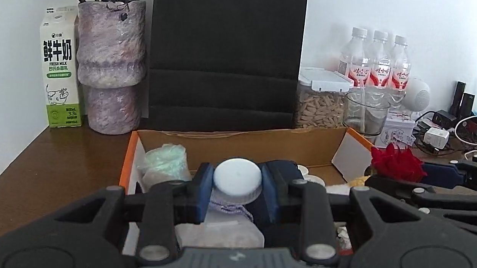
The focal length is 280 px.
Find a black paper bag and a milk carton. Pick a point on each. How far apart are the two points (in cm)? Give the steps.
Black paper bag: at (229, 43), depth ≈ 46.7 cm
Milk carton: at (60, 70), depth ≈ 46.1 cm
Difference in the image plane ≈ 32.5 cm
Depth difference = 46.7 − 46.1 = 0.6 cm
Distance = √(difference in the image plane² + depth difference²) = √(32.5² + 0.6²) = 32.5 cm
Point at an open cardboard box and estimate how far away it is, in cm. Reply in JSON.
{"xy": [241, 140], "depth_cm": 40.5}
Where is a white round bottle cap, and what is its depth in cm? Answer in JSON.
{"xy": [237, 176], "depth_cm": 13.3}
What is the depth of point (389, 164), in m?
0.171
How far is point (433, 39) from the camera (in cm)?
61.9
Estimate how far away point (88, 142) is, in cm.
46.2
